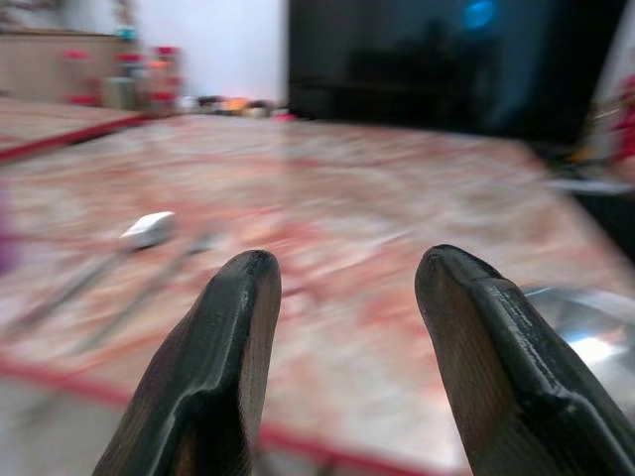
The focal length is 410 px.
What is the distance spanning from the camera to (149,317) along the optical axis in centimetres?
31.3

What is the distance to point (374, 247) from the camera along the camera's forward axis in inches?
16.78

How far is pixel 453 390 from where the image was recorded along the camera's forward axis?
0.263 feet

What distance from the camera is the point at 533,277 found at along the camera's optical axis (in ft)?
1.279

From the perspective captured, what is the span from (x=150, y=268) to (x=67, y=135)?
66.2 centimetres

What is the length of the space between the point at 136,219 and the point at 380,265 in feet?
0.935

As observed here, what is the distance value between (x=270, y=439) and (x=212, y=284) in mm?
189

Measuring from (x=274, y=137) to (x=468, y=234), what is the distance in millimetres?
530

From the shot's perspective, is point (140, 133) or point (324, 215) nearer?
point (324, 215)

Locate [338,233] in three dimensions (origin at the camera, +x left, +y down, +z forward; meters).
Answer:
(-0.019, -0.008, 0.451)

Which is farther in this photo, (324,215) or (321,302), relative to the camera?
(324,215)

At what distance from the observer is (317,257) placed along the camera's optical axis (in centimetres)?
40.2

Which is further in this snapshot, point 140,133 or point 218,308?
point 140,133

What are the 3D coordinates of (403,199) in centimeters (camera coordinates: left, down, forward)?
(-11.2, -5.6, 55.4)

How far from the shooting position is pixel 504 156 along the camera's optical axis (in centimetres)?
83.1

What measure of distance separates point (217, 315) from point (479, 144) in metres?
0.931

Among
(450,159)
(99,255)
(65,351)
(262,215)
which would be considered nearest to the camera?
(65,351)

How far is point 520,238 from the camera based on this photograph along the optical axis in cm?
46.3

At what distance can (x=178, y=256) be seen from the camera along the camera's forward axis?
1.298ft

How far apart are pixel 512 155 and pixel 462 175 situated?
0.183 metres

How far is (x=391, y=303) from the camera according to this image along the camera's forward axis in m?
0.340

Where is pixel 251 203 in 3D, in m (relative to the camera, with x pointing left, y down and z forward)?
(0.089, -0.047, 0.518)

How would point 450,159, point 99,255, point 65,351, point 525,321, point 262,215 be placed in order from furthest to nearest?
point 450,159, point 262,215, point 99,255, point 65,351, point 525,321
